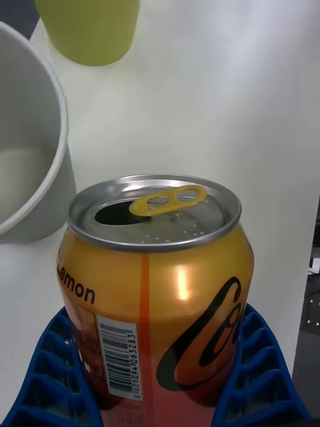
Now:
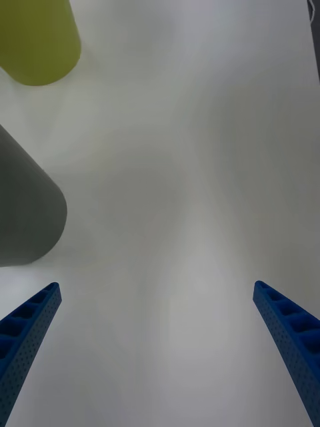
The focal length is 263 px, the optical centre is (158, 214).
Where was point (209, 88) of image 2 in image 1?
[236, 131]
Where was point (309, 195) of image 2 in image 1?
[288, 255]
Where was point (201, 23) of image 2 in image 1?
[246, 67]
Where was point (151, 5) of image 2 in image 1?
[208, 29]
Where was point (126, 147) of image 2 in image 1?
[148, 159]
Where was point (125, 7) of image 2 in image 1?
[183, 21]
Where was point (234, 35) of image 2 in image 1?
[270, 90]
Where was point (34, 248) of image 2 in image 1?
[38, 236]
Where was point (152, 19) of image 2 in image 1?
[205, 44]
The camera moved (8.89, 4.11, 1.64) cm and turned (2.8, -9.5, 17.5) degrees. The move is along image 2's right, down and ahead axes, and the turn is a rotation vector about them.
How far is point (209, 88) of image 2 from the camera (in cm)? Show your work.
In image 1: (236, 131)
Lens distortion: small
With the camera's turn undone = (236, 131) rotated by (-2.8, 9.5, -17.5) degrees = (255, 113)
Disparity in x = 255 − 209 = 46 px
Pixels from centre = 255 − 158 = 97 px
Depth = (focal length × move right − pixels from centre × move ahead) / disparity = (263 × 8.89 − 97 × 1.64) / 46 = (2338.07 − 159.08) / 46 = 2178.99 / 46 = 47.4 cm
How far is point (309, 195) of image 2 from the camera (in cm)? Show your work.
In image 1: (288, 255)
Lens distortion: small
With the camera's turn undone = (288, 255) rotated by (-2.8, 9.5, -17.5) degrees = (357, 220)
Disparity in x = 357 − 309 = 48 px
Pixels from centre = 357 − 158 = 199 px
Depth = (focal length × move right − pixels from centre × move ahead) / disparity = (263 × 8.89 − 199 × 1.64) / 48 = (2338.07 − 326.36) / 48 = 2011.71 / 48 = 41.9 cm
